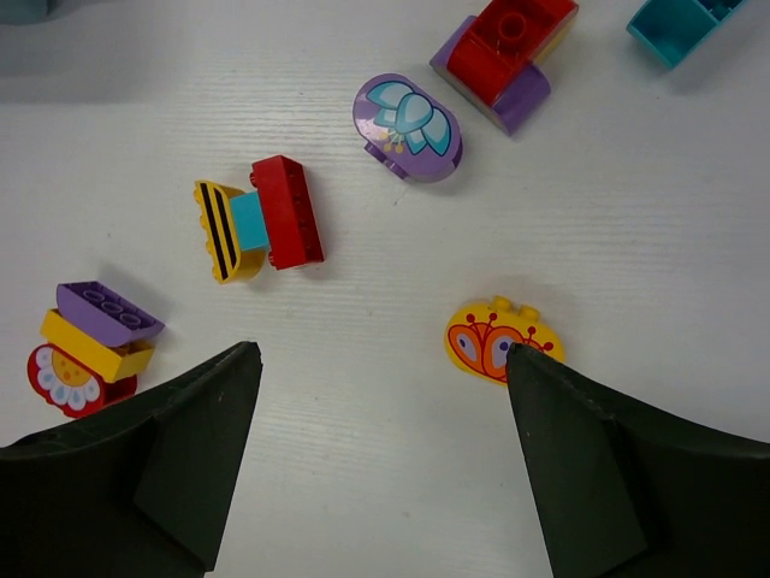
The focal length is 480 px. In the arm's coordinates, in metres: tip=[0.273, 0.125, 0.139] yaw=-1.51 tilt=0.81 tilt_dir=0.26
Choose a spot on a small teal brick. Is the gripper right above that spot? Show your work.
Small teal brick: at (247, 210)
Spot straight below the gripper: (432, 305)
Offset right in the picture: about -0.103 m
Offset up in the picture: about 0.056 m
Picture right, in the arm's axes = (cos(yaw), sin(yaw)) = (cos(-1.51), sin(-1.51)) = (0.061, -0.998)
Picture up, in the arm's axes = (-sin(yaw), cos(yaw)) = (0.998, 0.061)
Move = offset right * picture right + offset up * picture up = -0.103 * (0.061, -0.998) + 0.056 * (0.998, 0.061) = (0.050, 0.106) m
New position = tip + move = (0.273, 0.125) + (0.050, 0.106) = (0.323, 0.231) m
Distance to move = sqrt(0.050^2 + 0.106^2) = 0.117 m
Lined up (within 0.02 m)? 0.117 >= 0.02, so no
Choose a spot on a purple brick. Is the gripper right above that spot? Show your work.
Purple brick: at (105, 316)
Spot straight below the gripper: (432, 305)
Offset right in the picture: about -0.203 m
Offset up in the picture: about -0.007 m
Picture right, in the arm's axes = (cos(yaw), sin(yaw)) = (cos(-1.51), sin(-1.51)) = (0.061, -0.998)
Picture up, in the arm's axes = (-sin(yaw), cos(yaw)) = (0.998, 0.061)
Move = offset right * picture right + offset up * picture up = -0.203 * (0.061, -0.998) + (-0.007) * (0.998, 0.061) = (-0.019, 0.202) m
New position = tip + move = (0.273, 0.125) + (-0.019, 0.202) = (0.254, 0.327) m
Distance to move = sqrt((-0.019)^2 + 0.202^2) = 0.203 m
Lined up (within 0.02 m)? 0.203 >= 0.02, so no
